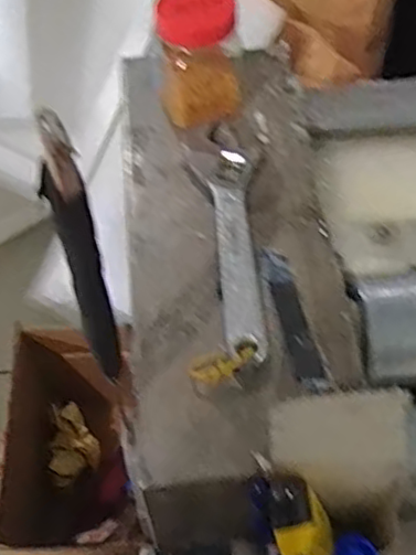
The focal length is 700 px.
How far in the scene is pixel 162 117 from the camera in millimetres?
519

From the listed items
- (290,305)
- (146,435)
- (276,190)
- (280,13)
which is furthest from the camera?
(280,13)

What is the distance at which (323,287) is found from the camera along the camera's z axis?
430 mm

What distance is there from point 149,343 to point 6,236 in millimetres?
938

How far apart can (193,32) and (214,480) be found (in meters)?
0.29

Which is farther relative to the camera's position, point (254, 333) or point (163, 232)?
point (163, 232)

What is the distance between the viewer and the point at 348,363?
39.5 cm

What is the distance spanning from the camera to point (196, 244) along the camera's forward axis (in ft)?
1.48

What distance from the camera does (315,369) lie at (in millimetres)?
395

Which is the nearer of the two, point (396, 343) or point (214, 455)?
point (214, 455)

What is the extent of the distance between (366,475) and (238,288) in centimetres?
13.5

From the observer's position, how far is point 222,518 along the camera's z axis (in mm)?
453

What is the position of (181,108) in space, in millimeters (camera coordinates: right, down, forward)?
(-18, -115, 506)

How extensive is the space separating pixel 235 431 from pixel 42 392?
64.5 cm

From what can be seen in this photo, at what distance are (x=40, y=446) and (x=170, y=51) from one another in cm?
66.8

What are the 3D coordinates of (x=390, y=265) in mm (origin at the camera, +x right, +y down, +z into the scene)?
(119, -7, 464)

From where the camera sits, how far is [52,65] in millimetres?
1037

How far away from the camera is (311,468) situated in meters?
0.34

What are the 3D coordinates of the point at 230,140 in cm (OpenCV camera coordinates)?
(1.5, -9.1, 49.2)

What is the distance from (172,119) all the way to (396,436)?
0.919ft

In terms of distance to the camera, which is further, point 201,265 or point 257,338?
point 201,265

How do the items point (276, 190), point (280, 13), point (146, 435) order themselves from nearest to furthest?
1. point (146, 435)
2. point (276, 190)
3. point (280, 13)

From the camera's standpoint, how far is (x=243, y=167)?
48.0 cm
